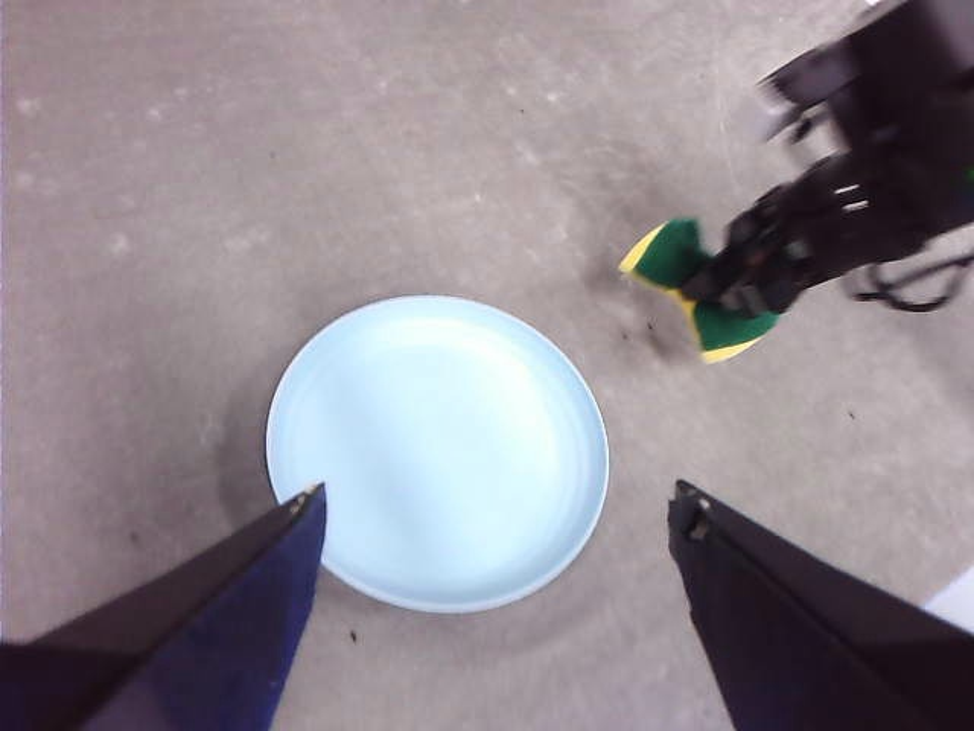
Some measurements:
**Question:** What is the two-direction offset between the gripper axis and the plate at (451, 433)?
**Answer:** 3.0 cm to the left, 11.7 cm down

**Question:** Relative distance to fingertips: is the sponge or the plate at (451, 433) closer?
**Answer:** plate

